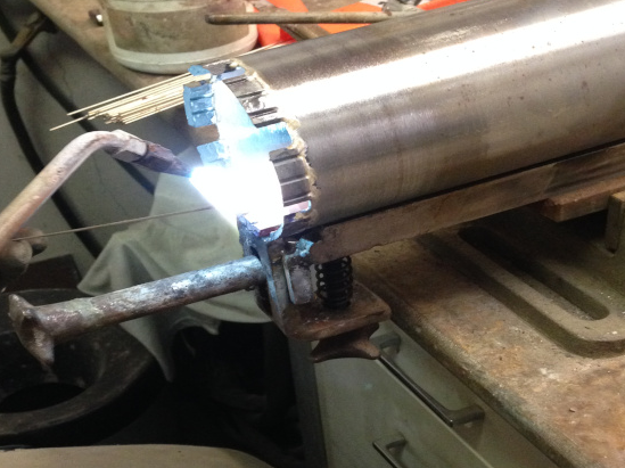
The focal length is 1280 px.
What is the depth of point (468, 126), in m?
0.795
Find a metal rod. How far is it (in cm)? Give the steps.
Pixel: (125, 304)
Opposite edges: (16, 331), (264, 270)
Span in the image = √((264 - 16)² + (331 - 270)²) = 255 px
Real span ≈ 16.0 cm
Distance = focal length × real span / span in the image = 1280 × 16.0 / 255 = 80.3 cm
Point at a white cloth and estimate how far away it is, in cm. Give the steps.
Pixel: (171, 260)
Opposite edges: (166, 175), (171, 376)
Span in the image = √((171 - 166)² + (376 - 175)²) = 201 px
Real span ≈ 20.3 cm
Distance = focal length × real span / span in the image = 1280 × 20.3 / 201 = 129.3 cm
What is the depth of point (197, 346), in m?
1.536
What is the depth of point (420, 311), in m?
0.877
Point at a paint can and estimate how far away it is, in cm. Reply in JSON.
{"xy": [170, 2], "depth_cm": 108.4}
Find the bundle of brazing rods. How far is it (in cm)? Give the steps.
Pixel: (134, 104)
Opposite edges: (52, 129), (192, 76)
Span in the image = √((192 - 52)² + (129 - 76)²) = 150 px
Real span ≈ 12.0 cm
Distance = focal length × real span / span in the image = 1280 × 12.0 / 150 = 102.4 cm
